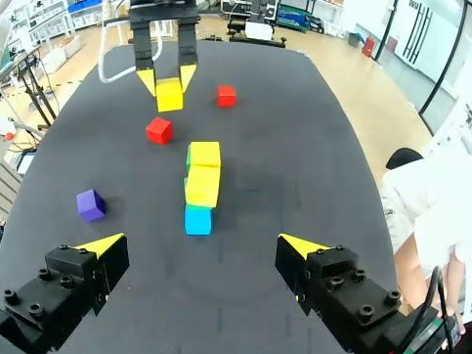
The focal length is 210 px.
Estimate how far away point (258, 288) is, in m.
0.212
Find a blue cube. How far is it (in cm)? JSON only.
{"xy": [197, 218], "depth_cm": 23.4}
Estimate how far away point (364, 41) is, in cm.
314.9
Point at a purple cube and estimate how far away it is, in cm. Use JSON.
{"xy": [91, 206], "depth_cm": 23.3}
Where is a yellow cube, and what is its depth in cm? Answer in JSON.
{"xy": [169, 94], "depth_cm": 23.1}
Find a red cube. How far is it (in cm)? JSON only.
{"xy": [160, 128], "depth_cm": 31.6}
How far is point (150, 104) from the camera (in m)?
0.395
